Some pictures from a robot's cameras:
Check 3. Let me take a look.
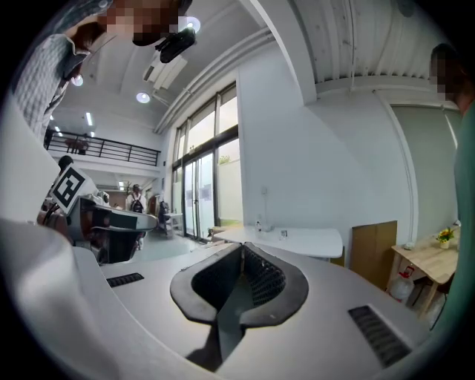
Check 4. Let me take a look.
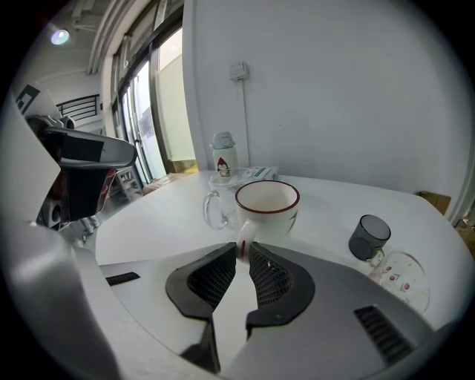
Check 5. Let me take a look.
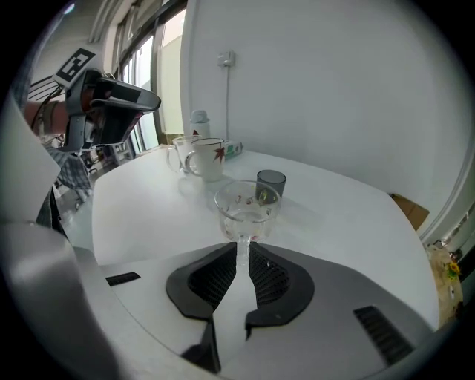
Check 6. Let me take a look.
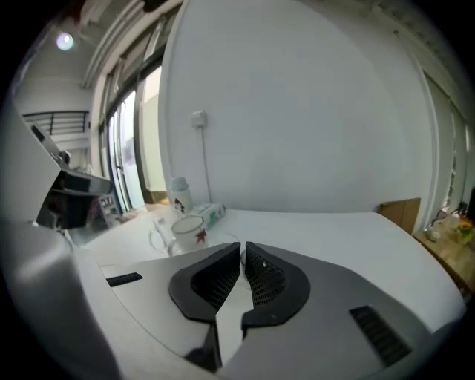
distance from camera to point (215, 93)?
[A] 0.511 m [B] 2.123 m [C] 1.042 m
[A] 0.511 m
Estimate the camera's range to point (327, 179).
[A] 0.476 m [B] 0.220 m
[A] 0.476 m
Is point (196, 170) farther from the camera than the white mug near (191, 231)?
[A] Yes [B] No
[A] Yes
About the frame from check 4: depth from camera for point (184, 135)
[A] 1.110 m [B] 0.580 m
[A] 1.110 m
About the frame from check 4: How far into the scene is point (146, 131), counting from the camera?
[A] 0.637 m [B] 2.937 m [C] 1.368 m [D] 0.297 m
[C] 1.368 m
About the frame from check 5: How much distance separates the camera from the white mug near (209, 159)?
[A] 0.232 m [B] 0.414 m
[A] 0.232 m
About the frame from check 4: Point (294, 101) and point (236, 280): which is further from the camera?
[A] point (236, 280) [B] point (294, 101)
[B] point (294, 101)
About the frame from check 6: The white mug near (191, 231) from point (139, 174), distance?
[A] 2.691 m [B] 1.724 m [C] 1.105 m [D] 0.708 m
[B] 1.724 m
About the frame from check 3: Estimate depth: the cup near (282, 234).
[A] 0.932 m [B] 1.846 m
[A] 0.932 m
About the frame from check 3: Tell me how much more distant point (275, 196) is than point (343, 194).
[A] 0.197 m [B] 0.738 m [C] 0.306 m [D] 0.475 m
[D] 0.475 m
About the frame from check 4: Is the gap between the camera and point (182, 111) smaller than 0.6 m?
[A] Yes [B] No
[B] No
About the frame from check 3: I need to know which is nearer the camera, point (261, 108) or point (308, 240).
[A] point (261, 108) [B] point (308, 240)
[B] point (308, 240)
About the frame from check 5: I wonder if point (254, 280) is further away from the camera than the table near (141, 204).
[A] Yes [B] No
[B] No
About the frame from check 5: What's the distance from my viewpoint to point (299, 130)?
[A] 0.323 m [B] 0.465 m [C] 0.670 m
[B] 0.465 m
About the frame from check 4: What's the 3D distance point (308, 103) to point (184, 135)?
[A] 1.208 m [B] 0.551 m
[A] 1.208 m
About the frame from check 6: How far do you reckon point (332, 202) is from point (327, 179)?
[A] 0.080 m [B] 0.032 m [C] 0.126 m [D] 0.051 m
[C] 0.126 m
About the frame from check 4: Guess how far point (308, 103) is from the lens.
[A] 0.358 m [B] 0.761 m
[A] 0.358 m
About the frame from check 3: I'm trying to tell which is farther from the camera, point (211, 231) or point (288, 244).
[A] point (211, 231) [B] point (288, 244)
[A] point (211, 231)
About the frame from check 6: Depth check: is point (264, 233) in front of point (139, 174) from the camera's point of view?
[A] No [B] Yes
[B] Yes
